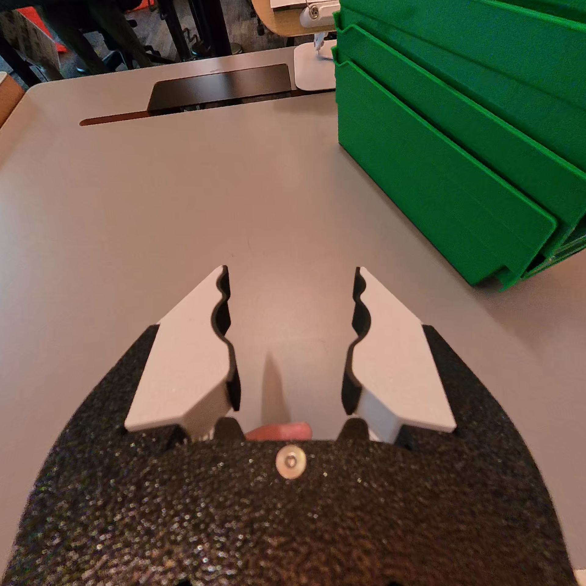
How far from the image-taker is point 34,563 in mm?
41

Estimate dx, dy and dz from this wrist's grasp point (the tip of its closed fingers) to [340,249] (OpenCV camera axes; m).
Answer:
(0.053, -0.035, 0.123)

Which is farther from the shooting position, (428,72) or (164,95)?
(164,95)

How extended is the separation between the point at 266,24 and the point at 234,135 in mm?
134

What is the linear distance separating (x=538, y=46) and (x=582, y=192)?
7.8cm

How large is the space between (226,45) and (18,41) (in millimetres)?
2105

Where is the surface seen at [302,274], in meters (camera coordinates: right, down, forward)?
(0.010, -0.020, 0.265)

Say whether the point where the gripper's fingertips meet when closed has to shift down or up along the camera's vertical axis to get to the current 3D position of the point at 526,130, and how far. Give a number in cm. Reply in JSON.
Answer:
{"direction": "up", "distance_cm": 8.3}

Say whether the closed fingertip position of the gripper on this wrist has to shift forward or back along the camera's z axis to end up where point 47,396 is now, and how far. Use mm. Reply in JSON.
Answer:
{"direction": "forward", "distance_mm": 77}

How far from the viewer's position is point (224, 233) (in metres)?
0.299

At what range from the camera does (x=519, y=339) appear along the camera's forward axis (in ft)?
0.716

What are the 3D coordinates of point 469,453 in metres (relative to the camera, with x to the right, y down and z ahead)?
(0.040, 0.036, 0.055)

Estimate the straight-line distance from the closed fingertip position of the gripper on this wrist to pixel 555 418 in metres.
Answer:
0.235

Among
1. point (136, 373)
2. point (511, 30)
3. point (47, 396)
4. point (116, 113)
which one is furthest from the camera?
point (116, 113)

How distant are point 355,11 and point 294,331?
299 millimetres

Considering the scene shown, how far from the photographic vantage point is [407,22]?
18.4 cm

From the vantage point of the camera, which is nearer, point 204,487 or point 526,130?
point 204,487

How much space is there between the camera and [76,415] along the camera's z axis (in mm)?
62

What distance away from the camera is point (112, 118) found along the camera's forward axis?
43.0cm

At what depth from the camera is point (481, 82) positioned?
15.7 cm

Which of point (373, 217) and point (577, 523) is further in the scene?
point (373, 217)

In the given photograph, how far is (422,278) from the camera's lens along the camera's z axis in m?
0.252

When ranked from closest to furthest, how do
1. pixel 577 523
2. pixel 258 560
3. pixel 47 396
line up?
1. pixel 258 560
2. pixel 577 523
3. pixel 47 396

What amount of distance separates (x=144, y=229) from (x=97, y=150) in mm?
209

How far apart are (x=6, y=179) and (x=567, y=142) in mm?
644

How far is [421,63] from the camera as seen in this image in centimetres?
19.1

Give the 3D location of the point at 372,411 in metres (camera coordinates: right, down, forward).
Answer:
(0.022, 0.033, 0.068)
